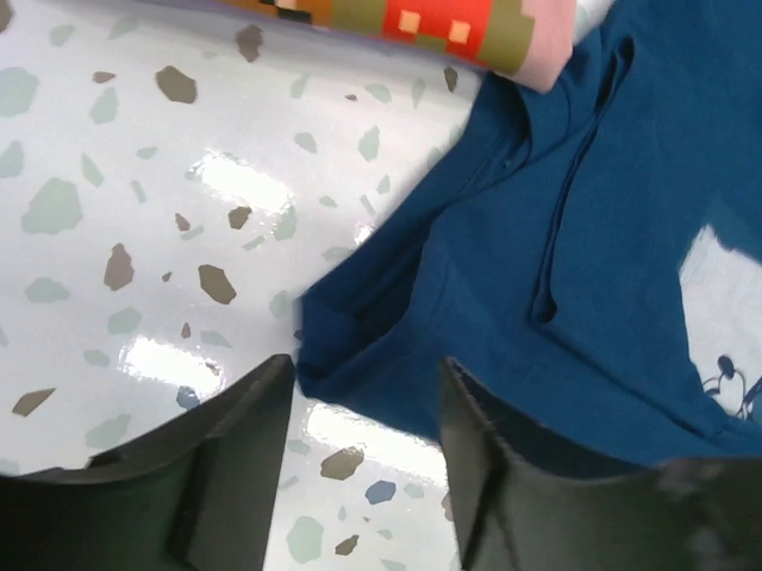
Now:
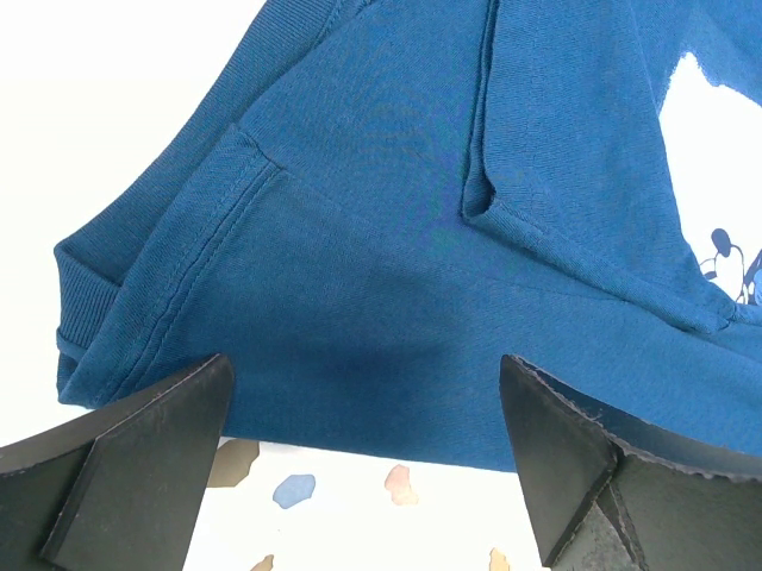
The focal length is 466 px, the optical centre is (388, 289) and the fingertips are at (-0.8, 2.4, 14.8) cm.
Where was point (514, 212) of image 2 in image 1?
[568, 324]
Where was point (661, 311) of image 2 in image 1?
[670, 412]
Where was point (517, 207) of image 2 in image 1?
[570, 321]
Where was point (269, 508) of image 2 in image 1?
[362, 501]
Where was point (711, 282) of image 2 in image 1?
[710, 397]
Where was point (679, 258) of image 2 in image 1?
[685, 374]
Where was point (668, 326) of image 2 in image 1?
[676, 425]
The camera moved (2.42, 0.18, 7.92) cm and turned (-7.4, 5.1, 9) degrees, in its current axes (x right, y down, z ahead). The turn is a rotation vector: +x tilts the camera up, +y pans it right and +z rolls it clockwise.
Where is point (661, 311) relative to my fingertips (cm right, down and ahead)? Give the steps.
Match in image 1: (670, 412)
Lens distortion: small
Corrected for the turn = (670, 412) rotated by (7.4, -5.1, -9) degrees = (622, 306)
Shift in x = 622 - 661 = -39 px
Pixels from centre = 622 - 388 = 234 px
Depth = (focal length * move right - pixels from centre * move ahead) / shift = (466 * 2.42 - 234 * 7.92) / (-39) = (1127.72 - 1853.28) / (-39) = -725.56 / (-39) = 18.6 cm
Right of the camera: about 11.1 cm
Down from the camera: about 0.9 cm
From the fingertips = (right, down, depth) - fingertips = (11.1, 0.9, 18.6) - (-0.8, 2.4, 14.8) = (11.9, -1.5, 3.8) cm
Between the fingers? no
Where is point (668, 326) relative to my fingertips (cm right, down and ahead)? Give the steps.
Match in image 1: (676, 425)
Lens distortion: small
Corrected for the turn = (676, 425) rotated by (7.4, -5.1, -9) degrees = (628, 317)
Shift in x = 628 - 668 = -40 px
Pixels from centre = 628 - 388 = 240 px
Depth = (focal length * move right - pixels from centre * move ahead) / shift = (466 * 2.42 - 240 * 7.92) / (-40) = (1127.72 - 1900.8) / (-40) = -773.08 / (-40) = 19.3 cm
Right of the camera: about 11.8 cm
Down from the camera: about 1.5 cm
From the fingertips = (right, down, depth) - fingertips = (11.8, 1.5, 19.3) - (-0.8, 2.4, 14.8) = (12.6, -0.9, 4.5) cm
Between the fingers? no
